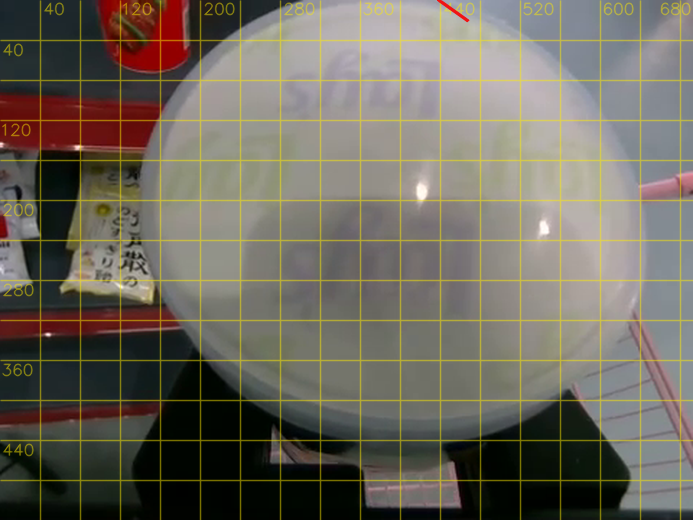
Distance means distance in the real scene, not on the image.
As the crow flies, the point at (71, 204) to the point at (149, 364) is 42.5 centimetres.
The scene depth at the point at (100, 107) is 34.9 centimetres.
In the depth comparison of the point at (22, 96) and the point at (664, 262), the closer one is the point at (22, 96).
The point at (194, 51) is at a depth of 38.7 centimetres.
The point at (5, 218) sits 65.0 centimetres from the camera.
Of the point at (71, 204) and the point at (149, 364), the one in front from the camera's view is the point at (71, 204).
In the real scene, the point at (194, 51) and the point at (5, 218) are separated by 46.2 centimetres, point to point.
